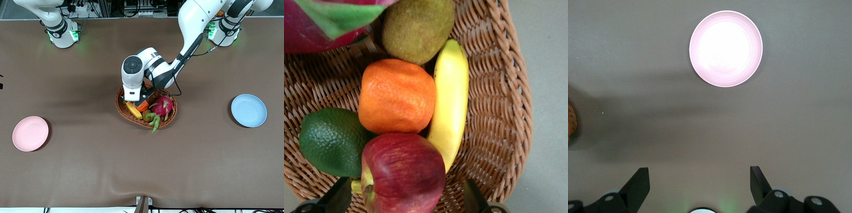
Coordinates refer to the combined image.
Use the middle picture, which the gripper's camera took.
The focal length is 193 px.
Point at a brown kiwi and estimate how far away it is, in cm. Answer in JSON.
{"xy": [418, 25], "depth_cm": 15.1}
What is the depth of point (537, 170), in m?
0.242
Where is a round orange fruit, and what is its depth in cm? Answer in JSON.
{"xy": [396, 95], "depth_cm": 14.8}
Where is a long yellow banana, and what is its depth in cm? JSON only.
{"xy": [450, 102], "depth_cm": 16.7}
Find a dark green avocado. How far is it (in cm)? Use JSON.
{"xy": [331, 141], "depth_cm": 16.5}
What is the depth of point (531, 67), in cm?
21.1
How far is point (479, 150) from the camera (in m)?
0.205
